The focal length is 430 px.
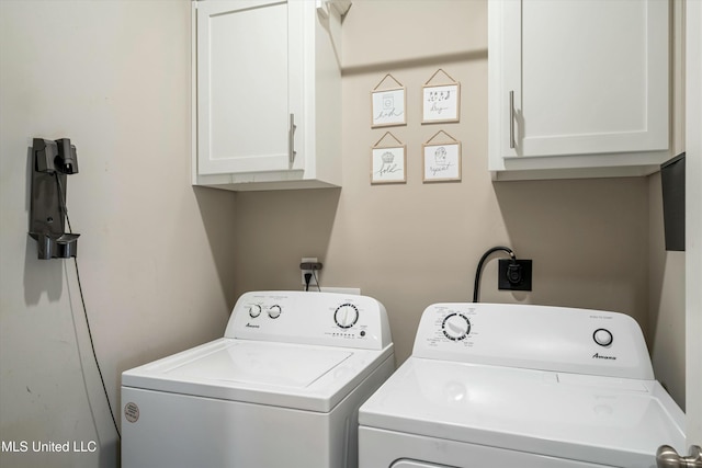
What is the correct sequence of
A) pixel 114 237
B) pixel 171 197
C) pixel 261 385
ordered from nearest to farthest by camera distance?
1. pixel 261 385
2. pixel 114 237
3. pixel 171 197

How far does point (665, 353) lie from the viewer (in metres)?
1.30

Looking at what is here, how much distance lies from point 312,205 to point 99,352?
972mm

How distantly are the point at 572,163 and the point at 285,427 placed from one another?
1098 mm

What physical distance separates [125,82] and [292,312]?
0.97m

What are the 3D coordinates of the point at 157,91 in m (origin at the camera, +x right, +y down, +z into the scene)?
(-0.69, -0.51, 1.55)

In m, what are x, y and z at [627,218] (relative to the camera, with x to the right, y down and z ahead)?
(0.97, -0.05, 1.52)

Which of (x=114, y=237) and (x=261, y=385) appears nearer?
(x=261, y=385)

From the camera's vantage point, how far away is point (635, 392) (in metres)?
1.13

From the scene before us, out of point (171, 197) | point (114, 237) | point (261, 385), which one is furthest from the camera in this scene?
point (171, 197)

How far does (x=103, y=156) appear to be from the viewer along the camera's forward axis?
1.33 meters

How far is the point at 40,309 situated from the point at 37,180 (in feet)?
1.11

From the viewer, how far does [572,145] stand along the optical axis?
128 cm

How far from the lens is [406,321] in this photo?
1772mm

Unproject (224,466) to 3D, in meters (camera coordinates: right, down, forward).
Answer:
(-0.33, 0.60, 1.12)

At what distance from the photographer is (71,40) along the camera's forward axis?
123 centimetres

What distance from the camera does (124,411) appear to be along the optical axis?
1235 mm

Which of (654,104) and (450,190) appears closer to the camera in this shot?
(654,104)

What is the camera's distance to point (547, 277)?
160 centimetres

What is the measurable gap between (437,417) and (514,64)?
1036 millimetres

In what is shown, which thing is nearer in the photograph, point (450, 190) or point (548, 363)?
point (548, 363)

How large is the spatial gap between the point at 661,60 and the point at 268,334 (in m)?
1.53

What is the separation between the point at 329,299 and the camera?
1634 millimetres
